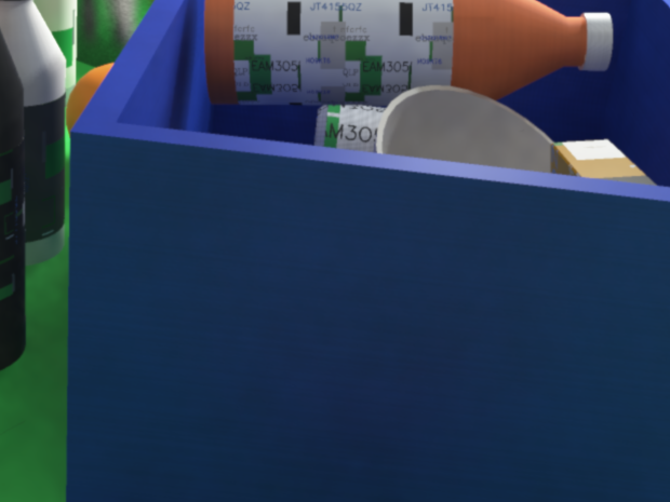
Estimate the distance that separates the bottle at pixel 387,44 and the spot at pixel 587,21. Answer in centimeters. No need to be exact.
Roughly 11 cm.
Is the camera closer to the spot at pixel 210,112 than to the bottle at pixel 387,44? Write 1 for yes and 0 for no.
0
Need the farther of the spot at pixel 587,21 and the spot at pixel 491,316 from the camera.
The spot at pixel 587,21 is further.
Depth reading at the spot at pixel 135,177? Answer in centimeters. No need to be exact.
About 41 cm.
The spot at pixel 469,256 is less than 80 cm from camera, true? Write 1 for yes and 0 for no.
1
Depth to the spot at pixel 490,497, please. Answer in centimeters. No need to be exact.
It's 47 cm away.
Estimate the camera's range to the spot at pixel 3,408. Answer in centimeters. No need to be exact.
53 cm.
